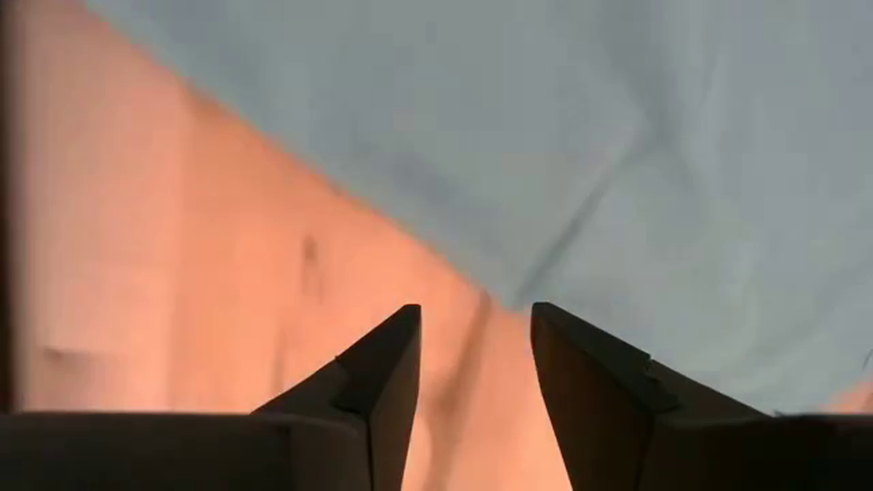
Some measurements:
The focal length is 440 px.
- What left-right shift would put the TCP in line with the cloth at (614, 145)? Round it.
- 7 centimetres right
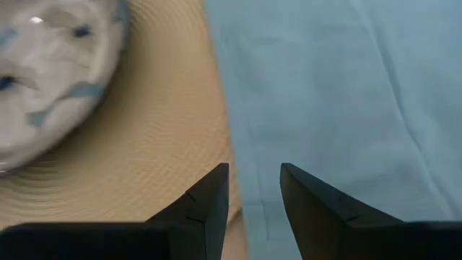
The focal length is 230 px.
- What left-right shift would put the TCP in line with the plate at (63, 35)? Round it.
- 17 centimetres left
